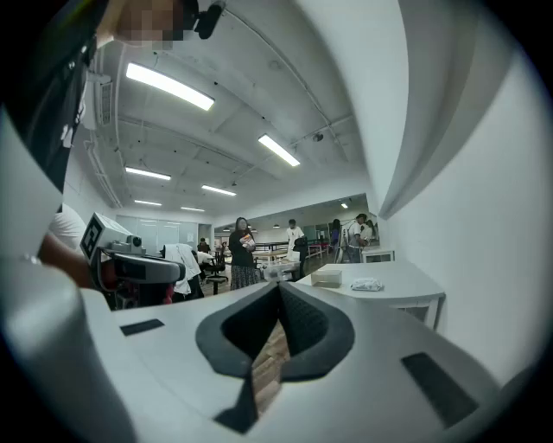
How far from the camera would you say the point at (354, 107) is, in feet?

4.6 feet

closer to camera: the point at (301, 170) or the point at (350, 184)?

the point at (350, 184)

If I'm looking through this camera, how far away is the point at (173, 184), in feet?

16.4 feet

